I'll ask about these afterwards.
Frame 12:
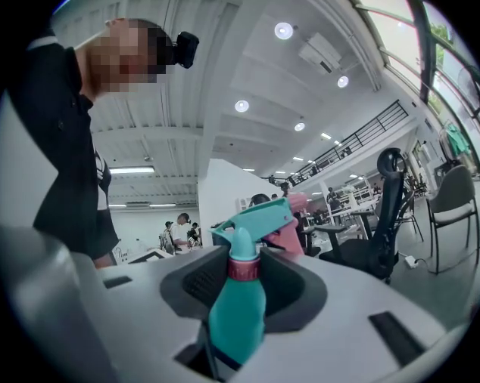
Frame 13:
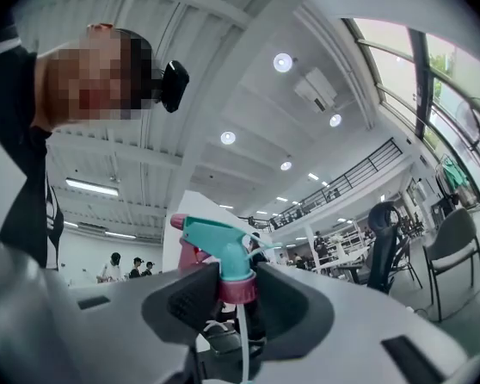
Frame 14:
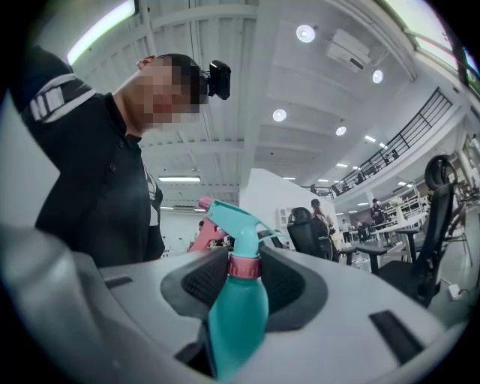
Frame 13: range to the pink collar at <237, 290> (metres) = 0.09
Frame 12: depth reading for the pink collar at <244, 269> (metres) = 0.09
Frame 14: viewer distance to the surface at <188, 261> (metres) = 0.06
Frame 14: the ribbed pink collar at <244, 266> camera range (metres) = 0.09
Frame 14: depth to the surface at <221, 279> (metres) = 0.09
